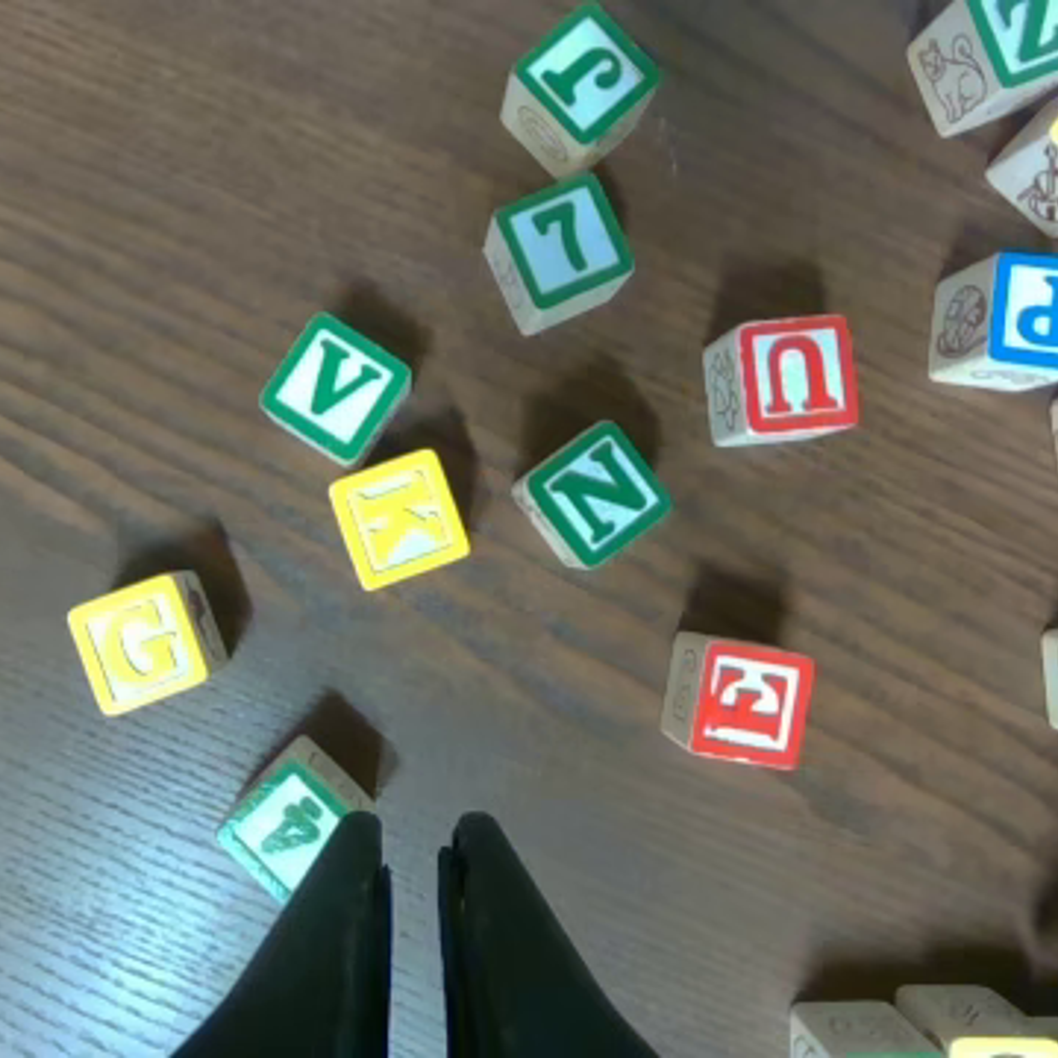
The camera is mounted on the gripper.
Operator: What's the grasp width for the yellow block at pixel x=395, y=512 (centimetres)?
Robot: 3.1 centimetres wide.
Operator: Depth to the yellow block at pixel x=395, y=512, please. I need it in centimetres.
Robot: Estimated at 25.0 centimetres.
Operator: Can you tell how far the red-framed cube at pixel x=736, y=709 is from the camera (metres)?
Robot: Looks like 0.250 metres.
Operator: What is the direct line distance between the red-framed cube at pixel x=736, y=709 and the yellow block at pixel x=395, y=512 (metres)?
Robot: ~0.103 metres
